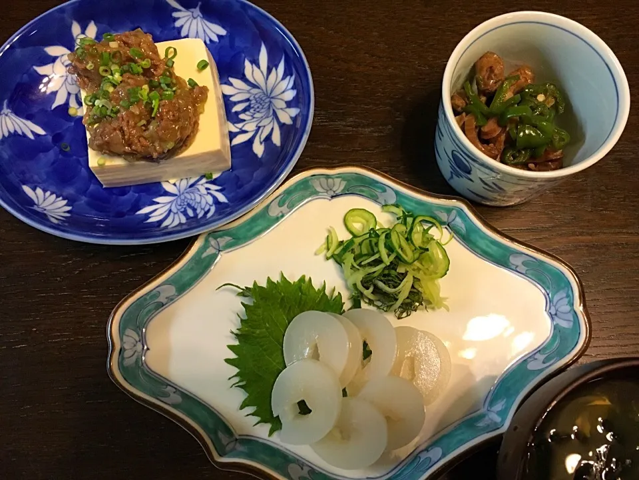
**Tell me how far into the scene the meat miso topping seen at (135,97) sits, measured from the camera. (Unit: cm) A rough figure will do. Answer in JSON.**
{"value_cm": 32}

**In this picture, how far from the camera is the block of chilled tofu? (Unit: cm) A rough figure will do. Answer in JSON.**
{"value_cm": 33}

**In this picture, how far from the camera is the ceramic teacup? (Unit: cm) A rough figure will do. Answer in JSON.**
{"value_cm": 30}

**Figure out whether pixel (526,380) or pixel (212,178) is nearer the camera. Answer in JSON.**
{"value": "pixel (526,380)"}

